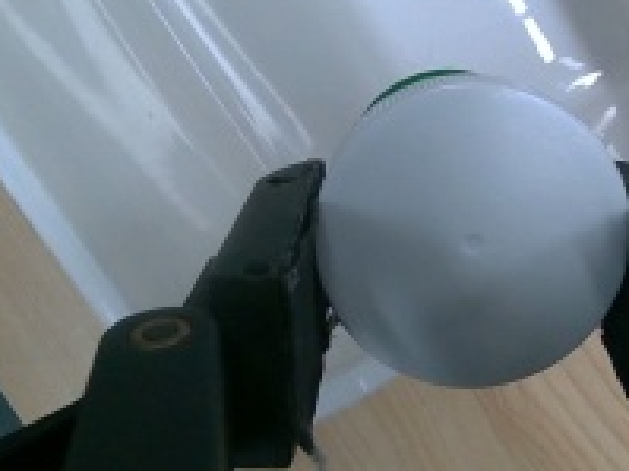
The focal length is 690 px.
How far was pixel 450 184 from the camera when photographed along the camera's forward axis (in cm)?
8.6

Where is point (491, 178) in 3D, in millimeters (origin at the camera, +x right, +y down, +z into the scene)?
(23, -7, 85)

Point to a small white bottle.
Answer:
(466, 254)

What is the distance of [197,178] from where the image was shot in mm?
274

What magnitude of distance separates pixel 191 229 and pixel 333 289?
0.192 metres

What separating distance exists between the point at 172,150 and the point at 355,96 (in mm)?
74

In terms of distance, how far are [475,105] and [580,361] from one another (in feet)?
0.681

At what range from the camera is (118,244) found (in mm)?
286

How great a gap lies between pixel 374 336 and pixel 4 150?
228 millimetres

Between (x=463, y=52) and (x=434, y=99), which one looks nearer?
(x=434, y=99)

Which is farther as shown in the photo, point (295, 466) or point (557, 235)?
point (295, 466)

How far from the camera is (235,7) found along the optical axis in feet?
0.848

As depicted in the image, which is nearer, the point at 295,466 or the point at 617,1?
the point at 617,1

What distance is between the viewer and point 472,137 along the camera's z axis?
86mm

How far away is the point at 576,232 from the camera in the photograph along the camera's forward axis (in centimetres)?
8.5

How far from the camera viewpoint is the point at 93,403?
0.213 feet

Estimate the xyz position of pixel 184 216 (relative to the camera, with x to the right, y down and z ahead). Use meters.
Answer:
(-0.050, -0.008, 0.279)

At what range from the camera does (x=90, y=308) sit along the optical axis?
0.961ft
